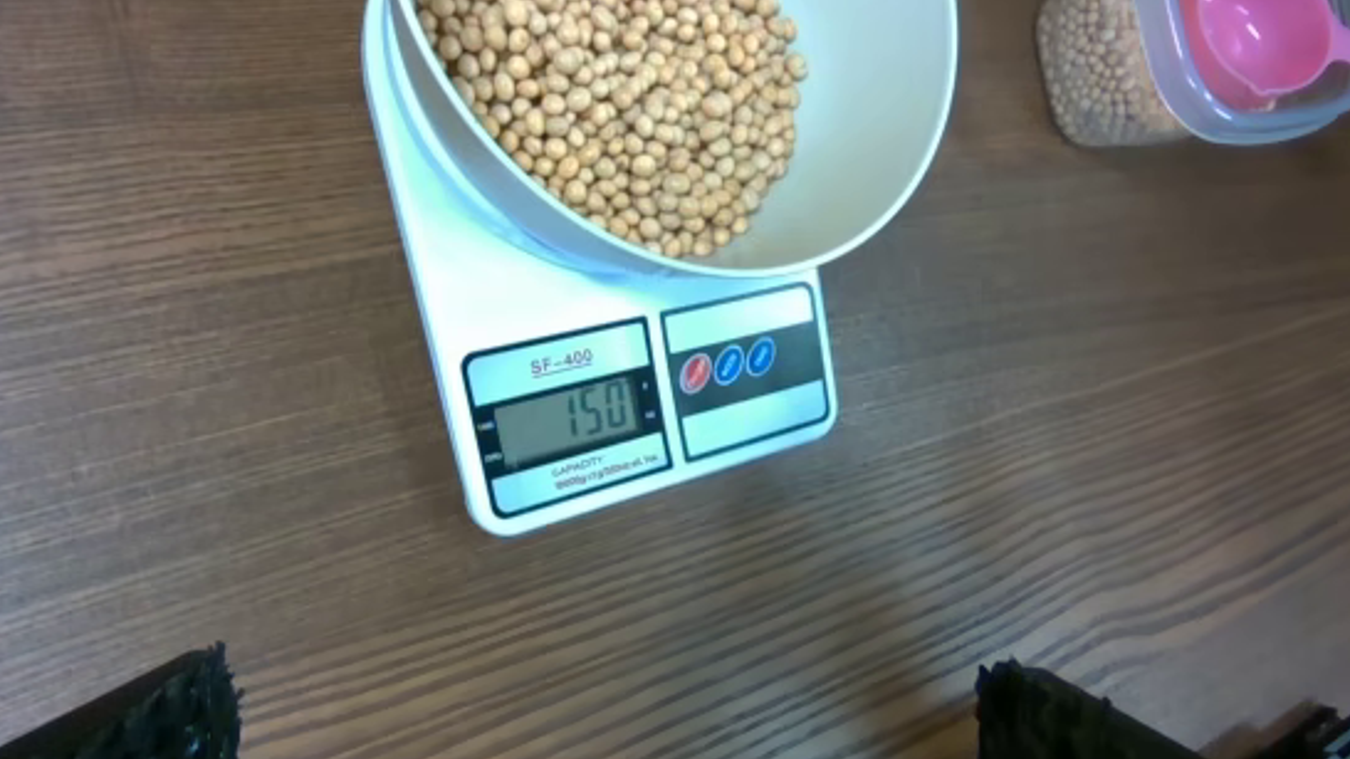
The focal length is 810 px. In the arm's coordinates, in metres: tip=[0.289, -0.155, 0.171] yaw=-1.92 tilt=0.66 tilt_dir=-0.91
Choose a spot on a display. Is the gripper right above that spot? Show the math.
Display: at (557, 424)
Spot straight below the gripper: (413, 562)
Offset right in the picture ≈ 0.044 m
Offset up in the picture ≈ 0.047 m
Picture right, in the arm's axes = (cos(yaw), sin(yaw)) = (cos(-1.92), sin(-1.92)) = (-0.342, -0.940)
Picture up, in the arm's axes = (-sin(yaw), cos(yaw)) = (0.940, -0.342)
Move = offset right · picture right + offset up · picture up = 0.044 · (-0.342, -0.940) + 0.047 · (0.940, -0.342) = (0.029, -0.057) m
Target = tip + move = (0.289, -0.155) + (0.029, -0.057) = (0.318, -0.212) m
Length of the move = √(0.029² + (-0.057)²) = 0.064 m
Lined up (within 0.02 m)? 0.064 ≥ 0.02, so no
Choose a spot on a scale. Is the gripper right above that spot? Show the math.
Scale: at (629, 379)
Spot straight below the gripper: (413, 562)
Offset right in the picture ≈ 0.069 m
Offset up in the picture ≈ 0.062 m
Picture right, in the arm's axes = (cos(yaw), sin(yaw)) = (cos(-1.92), sin(-1.92)) = (-0.342, -0.940)
Picture up, in the arm's axes = (-sin(yaw), cos(yaw)) = (0.940, -0.342)
Move = offset right · picture right + offset up · picture up = 0.069 · (-0.342, -0.940) + 0.062 · (0.940, -0.342) = (0.035, -0.086) m
Target = tip + move = (0.289, -0.155) + (0.035, -0.086) = (0.324, -0.241) m
Length of the move = √(0.035² + (-0.086)²) = 0.093 m
Lined up (within 0.02 m)? 0.093 ≥ 0.02, so no
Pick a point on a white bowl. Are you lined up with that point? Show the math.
White bowl: at (876, 16)
Spot straight below the gripper: (413, 562)
Offset right in the picture ≈ 0.128 m
Offset up in the picture ≈ 0.177 m
Picture right, in the arm's axes = (cos(yaw), sin(yaw)) = (cos(-1.92), sin(-1.92)) = (-0.342, -0.940)
Picture up, in the arm's axes = (-sin(yaw), cos(yaw)) = (0.940, -0.342)
Move = offset right · picture right + offset up · picture up = 0.128 · (-0.342, -0.940) + 0.177 · (0.940, -0.342) = (0.123, -0.181) m
Target = tip + move = (0.289, -0.155) + (0.123, -0.181) = (0.412, -0.336) m
Length of the move = √(0.123² + (-0.181)²) = 0.219 m
Lined up (within 0.02 m)? 0.219 ≥ 0.02, so no
